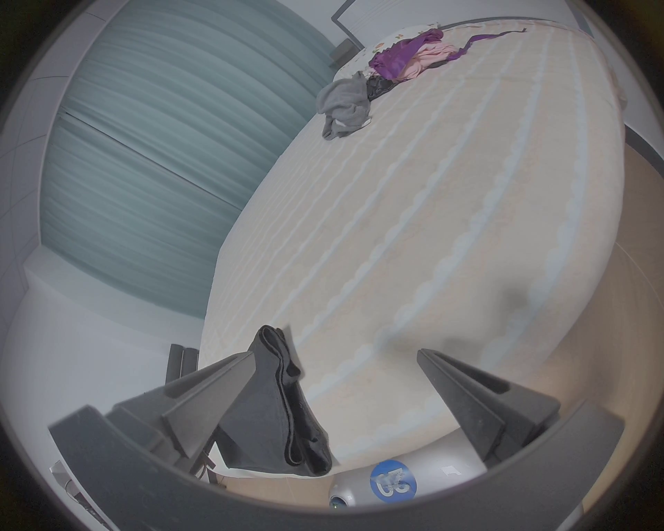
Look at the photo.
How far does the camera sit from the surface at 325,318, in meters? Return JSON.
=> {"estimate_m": 0.228}
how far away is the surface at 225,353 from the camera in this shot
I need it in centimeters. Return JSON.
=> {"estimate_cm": 43.5}
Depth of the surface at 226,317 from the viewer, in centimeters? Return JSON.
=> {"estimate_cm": 53.3}
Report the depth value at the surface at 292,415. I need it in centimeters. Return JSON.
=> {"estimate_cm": 18.0}
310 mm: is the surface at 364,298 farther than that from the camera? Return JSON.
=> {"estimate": false}
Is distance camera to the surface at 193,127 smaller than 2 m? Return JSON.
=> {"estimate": true}
